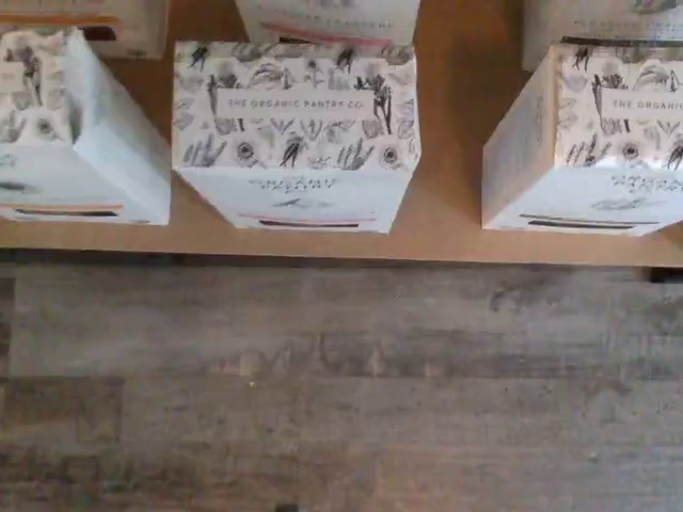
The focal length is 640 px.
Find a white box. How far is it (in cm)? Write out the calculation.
Location: (297, 136)
Opposite edges: (173, 134), (419, 140)
Apparent size = sqrt((419 - 173)**2 + (140 - 134)**2) = 246 px
True size ~ 12.1 cm
Distance from the camera = focal length * true size / apparent size = 640 * 12.1 / 246 = 31.5 cm
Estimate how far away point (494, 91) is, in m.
0.511
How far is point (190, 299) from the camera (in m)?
0.557
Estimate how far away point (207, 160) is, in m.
0.315
